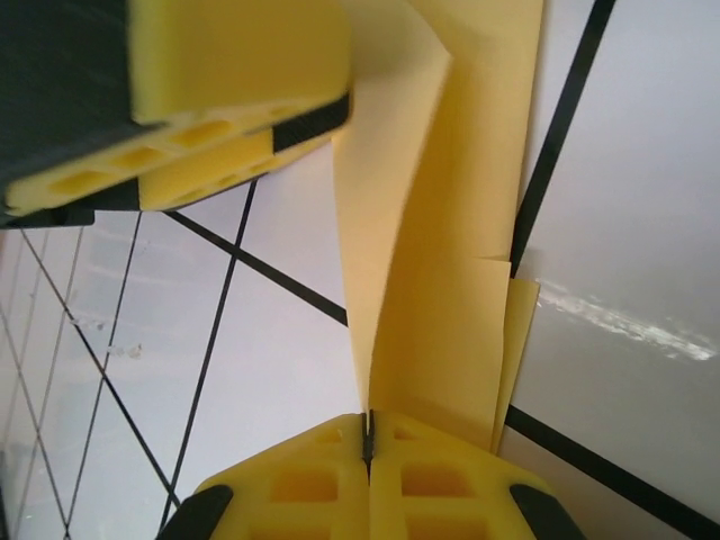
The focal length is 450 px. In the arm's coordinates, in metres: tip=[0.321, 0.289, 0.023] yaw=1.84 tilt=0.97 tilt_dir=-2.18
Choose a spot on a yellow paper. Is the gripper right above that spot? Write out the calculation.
Yellow paper: pixel (439, 282)
Where the gripper would land: (404, 432)
Error right in the image ≈ 0.015 m
Error up in the image ≈ 0.032 m
Image right, in the arm's axes = (cos(yaw), sin(yaw)) = (cos(1.84), sin(1.84)) = (-0.266, 0.964)
Image up, in the arm's axes = (-sin(yaw), cos(yaw)) = (-0.964, -0.266)
Move = error right × image right + error up × image up = 0.015 × (-0.266, 0.964) + 0.032 × (-0.964, -0.266) = (-0.035, 0.006) m
New position = tip + move = (0.321, 0.289) + (-0.035, 0.006) = (0.286, 0.295) m
Distance to move = √((-0.035)² + 0.006²) = 0.036 m
Lined up (within 0.02 m)? 0.036 ≥ 0.02, so no
